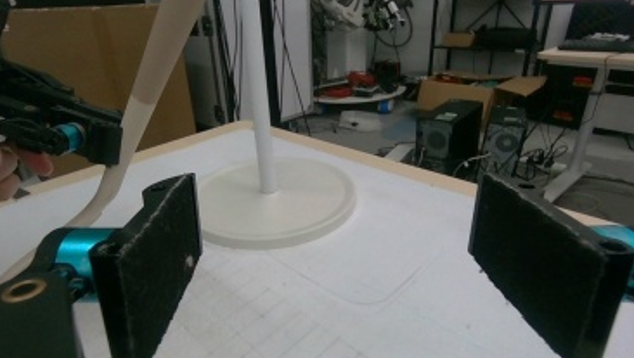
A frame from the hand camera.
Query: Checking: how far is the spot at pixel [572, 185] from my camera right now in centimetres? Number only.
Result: 183.0
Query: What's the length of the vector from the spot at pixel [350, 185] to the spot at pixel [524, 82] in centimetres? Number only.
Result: 247.2
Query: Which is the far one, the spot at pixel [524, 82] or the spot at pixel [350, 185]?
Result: spot at pixel [524, 82]
